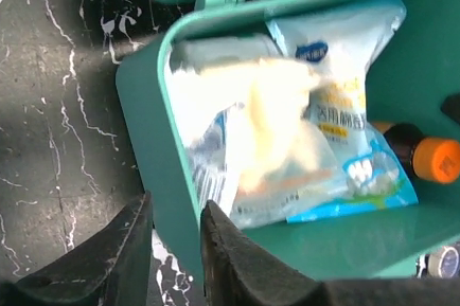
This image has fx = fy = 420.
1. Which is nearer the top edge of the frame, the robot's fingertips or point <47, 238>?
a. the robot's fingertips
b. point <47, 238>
a
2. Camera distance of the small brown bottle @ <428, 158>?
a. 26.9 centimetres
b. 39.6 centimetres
a
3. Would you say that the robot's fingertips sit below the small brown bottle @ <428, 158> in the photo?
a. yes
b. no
a
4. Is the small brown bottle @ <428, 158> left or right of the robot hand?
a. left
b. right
b
